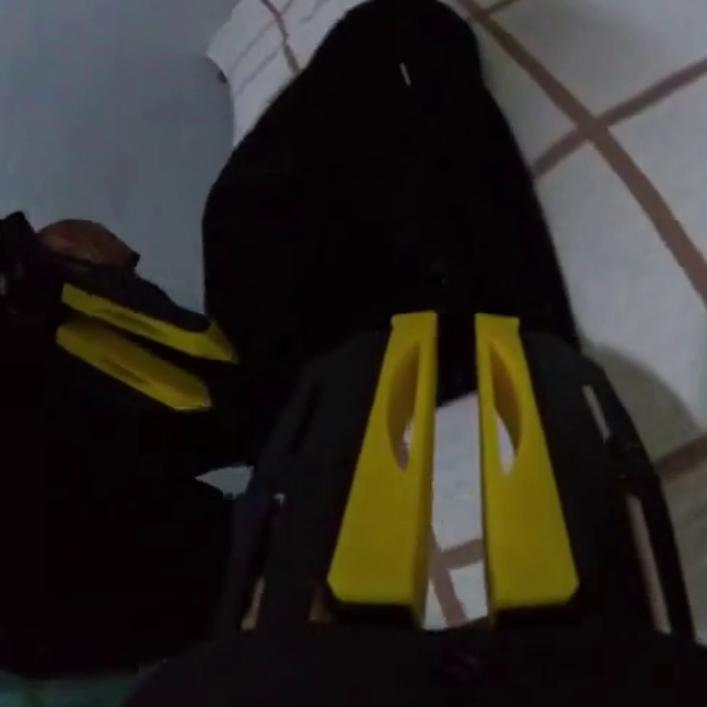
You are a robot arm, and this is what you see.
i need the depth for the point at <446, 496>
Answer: 0.291 m
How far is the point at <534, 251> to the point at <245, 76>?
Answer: 0.916 m
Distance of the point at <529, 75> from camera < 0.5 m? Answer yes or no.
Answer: Yes
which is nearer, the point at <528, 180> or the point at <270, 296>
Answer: The point at <528, 180>
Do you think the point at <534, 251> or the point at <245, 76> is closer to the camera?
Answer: The point at <534, 251>
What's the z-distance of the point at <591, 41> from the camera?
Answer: 0.274 m
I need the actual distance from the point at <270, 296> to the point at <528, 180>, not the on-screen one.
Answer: 0.282 m
